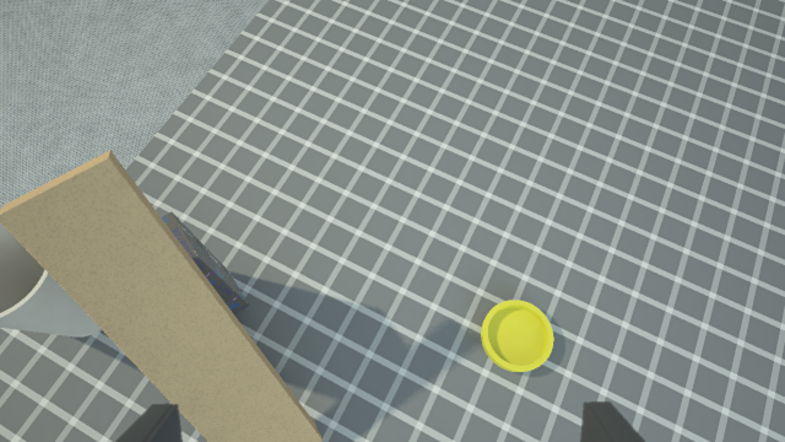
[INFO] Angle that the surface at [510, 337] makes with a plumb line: 90 deg
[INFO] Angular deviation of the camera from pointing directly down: 24 deg
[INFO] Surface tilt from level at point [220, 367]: 48 deg
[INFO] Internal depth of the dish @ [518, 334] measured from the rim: 0.9 centimetres
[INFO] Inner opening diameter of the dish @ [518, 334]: 5.1 centimetres
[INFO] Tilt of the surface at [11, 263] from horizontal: 84 deg
